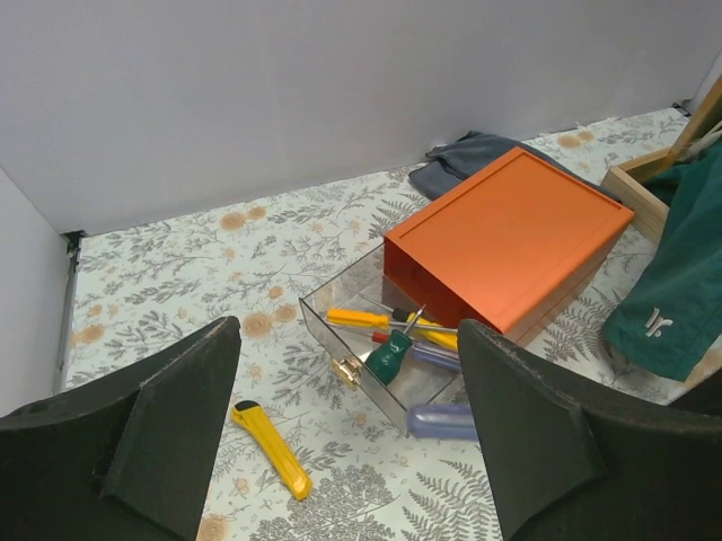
- Should a centred tool travel towards or away from the left side of the frame to grab the orange box at pixel 510,245?
- Away from
- Should the camera pan left to bring the orange box at pixel 510,245 to the centre of the shot?
- No
